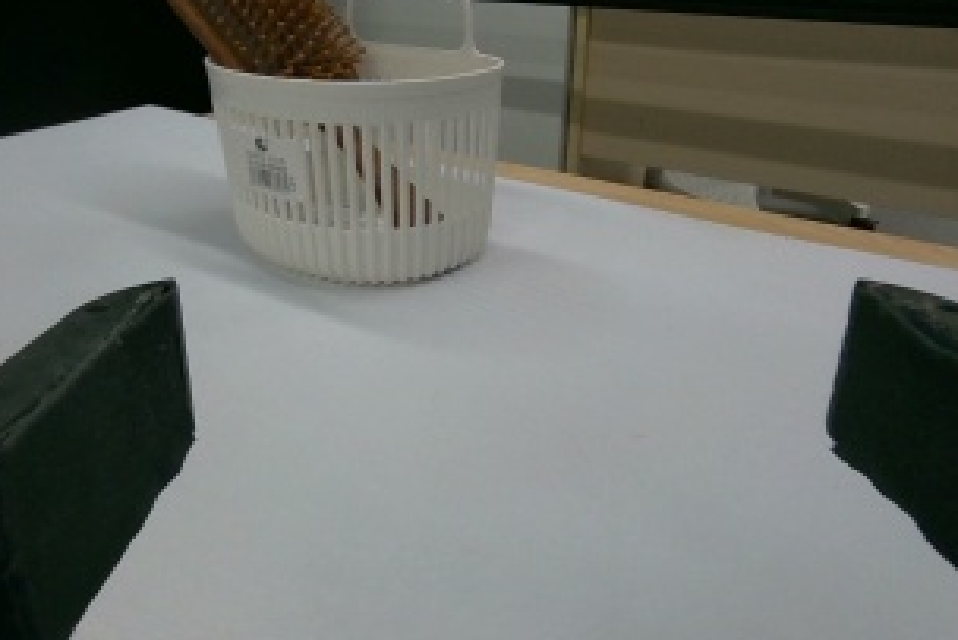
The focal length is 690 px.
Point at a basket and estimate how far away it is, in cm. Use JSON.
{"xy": [357, 156], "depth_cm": 31.0}
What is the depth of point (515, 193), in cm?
47.1
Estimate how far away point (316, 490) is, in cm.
21.6
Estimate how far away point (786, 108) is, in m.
1.313
